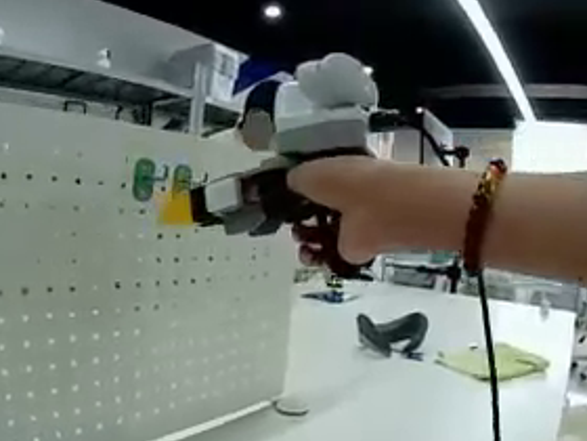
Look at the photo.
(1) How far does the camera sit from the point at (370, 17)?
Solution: The point at (370, 17) sits about 372.4 centimetres away.
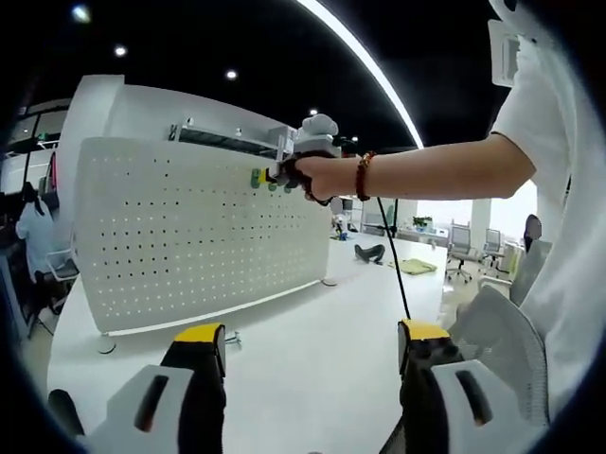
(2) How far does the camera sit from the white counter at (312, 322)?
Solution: The white counter at (312, 322) sits about 43.7 centimetres away.
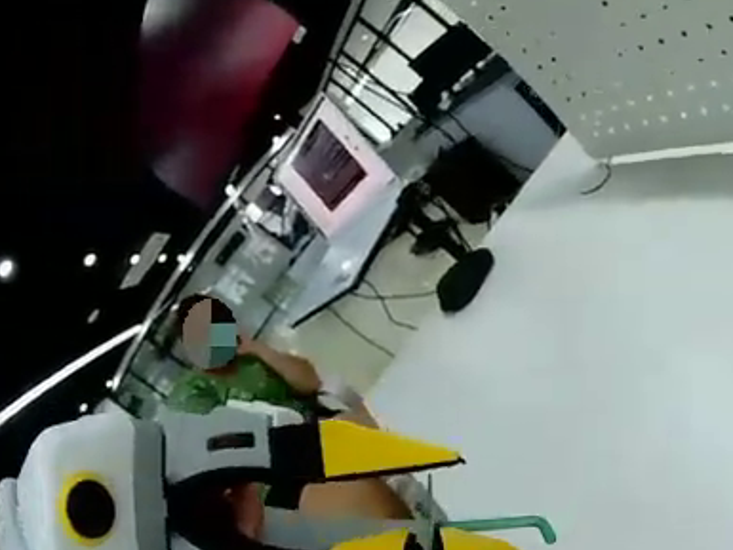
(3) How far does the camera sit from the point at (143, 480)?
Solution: The point at (143, 480) sits about 13.2 centimetres away.
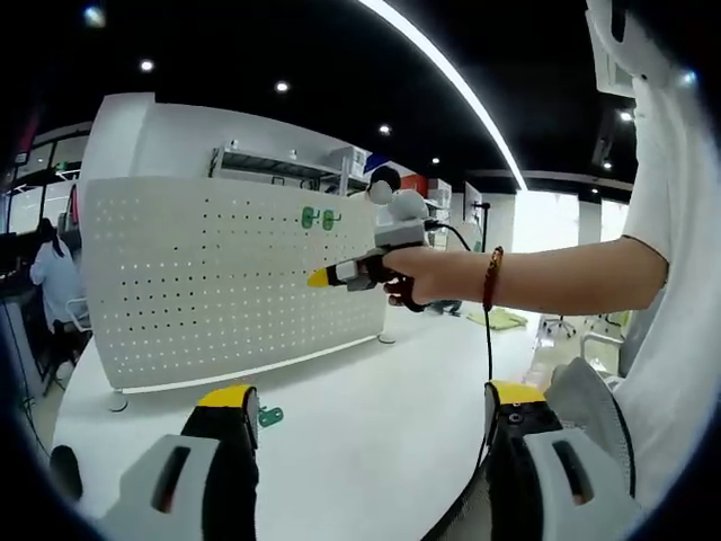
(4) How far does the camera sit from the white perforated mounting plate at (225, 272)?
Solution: The white perforated mounting plate at (225, 272) sits about 36.3 centimetres away.
